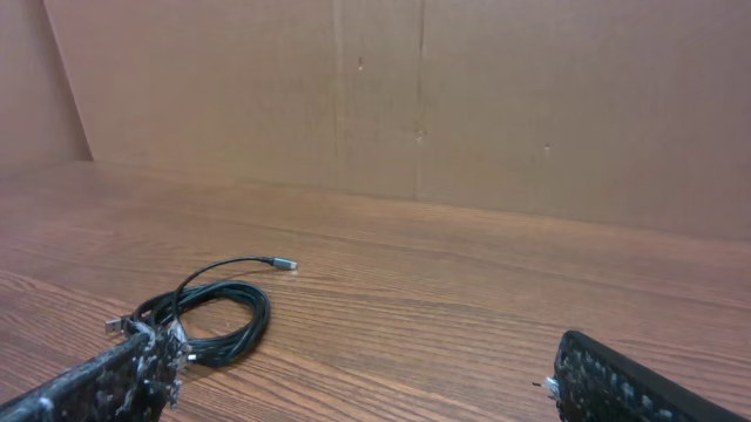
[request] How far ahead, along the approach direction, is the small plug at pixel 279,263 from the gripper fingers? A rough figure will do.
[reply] It's 13 inches.
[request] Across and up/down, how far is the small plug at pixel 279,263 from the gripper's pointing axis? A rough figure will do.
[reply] Move the gripper 5 inches to the left and 7 inches down.
